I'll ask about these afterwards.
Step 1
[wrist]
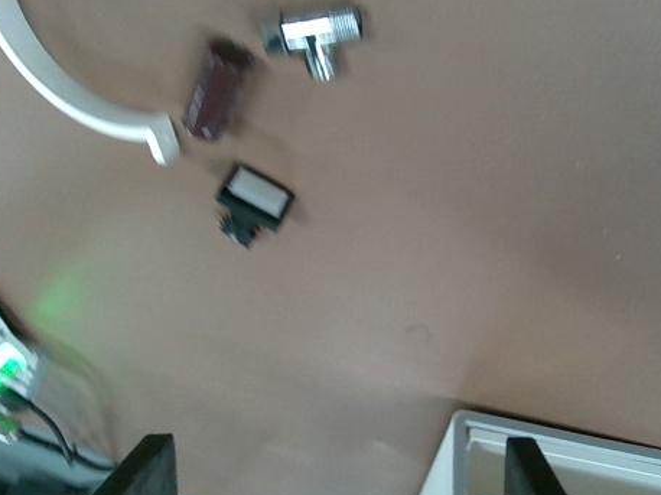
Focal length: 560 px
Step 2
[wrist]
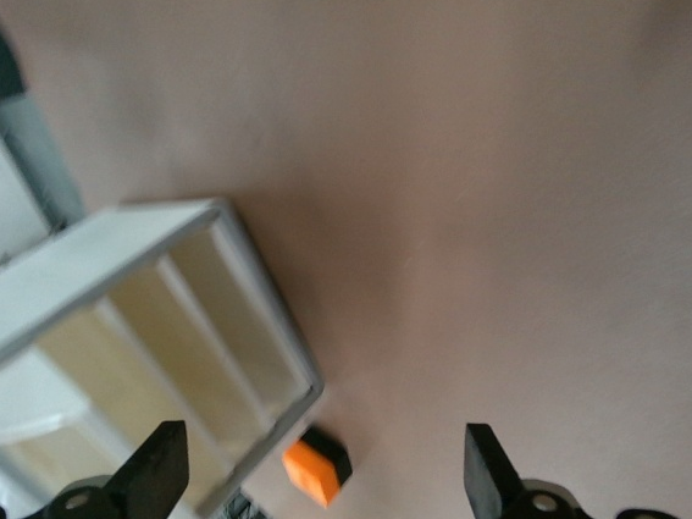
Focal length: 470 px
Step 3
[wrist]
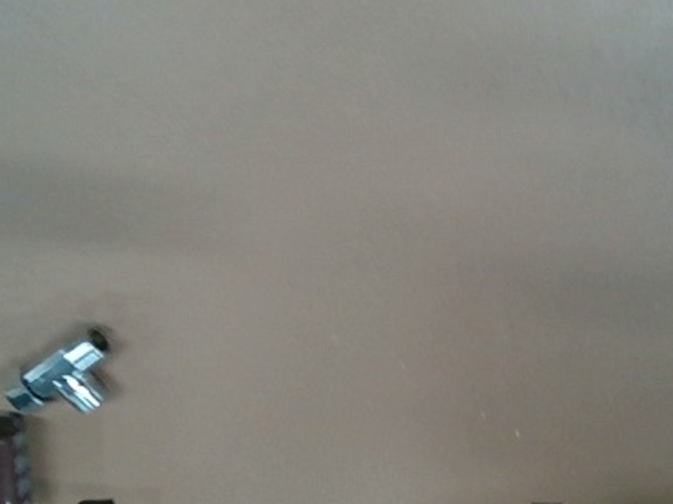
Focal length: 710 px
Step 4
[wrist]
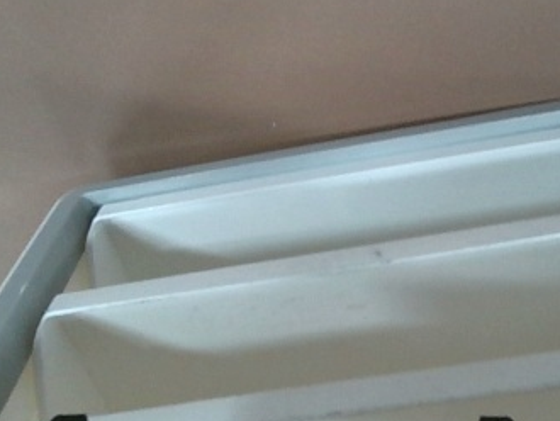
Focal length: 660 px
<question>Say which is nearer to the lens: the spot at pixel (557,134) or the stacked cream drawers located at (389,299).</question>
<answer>the stacked cream drawers located at (389,299)</answer>
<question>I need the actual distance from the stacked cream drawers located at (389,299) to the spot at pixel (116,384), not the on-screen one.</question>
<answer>11.5 cm</answer>
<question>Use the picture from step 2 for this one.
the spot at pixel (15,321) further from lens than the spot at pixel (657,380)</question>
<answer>yes</answer>
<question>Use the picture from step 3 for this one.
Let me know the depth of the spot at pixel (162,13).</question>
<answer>33.5 cm</answer>
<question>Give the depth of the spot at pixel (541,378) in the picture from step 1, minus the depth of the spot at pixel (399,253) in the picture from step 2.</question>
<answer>11.9 cm</answer>
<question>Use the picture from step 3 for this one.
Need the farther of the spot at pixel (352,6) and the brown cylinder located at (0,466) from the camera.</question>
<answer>the brown cylinder located at (0,466)</answer>
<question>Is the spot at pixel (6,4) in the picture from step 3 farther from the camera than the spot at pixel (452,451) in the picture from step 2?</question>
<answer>no</answer>
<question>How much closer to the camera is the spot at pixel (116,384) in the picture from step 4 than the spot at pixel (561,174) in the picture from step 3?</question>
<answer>9.2 cm</answer>
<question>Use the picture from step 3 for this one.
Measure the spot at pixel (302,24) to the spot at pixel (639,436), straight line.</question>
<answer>30.9 cm</answer>
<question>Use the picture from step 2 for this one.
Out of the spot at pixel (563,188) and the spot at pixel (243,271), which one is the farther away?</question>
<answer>the spot at pixel (243,271)</answer>
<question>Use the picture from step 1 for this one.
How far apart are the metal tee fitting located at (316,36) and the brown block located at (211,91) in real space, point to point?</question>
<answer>7.7 cm</answer>
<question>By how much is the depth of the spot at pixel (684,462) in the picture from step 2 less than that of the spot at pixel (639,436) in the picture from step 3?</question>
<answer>11.4 cm</answer>
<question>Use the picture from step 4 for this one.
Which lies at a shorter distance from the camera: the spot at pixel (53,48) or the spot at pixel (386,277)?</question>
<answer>the spot at pixel (386,277)</answer>
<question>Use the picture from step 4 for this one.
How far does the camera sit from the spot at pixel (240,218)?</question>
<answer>31.4 cm</answer>
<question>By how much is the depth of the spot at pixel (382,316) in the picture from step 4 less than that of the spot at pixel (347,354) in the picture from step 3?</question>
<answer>15.0 cm</answer>
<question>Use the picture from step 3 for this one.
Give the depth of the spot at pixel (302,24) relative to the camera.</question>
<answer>33.6 cm</answer>
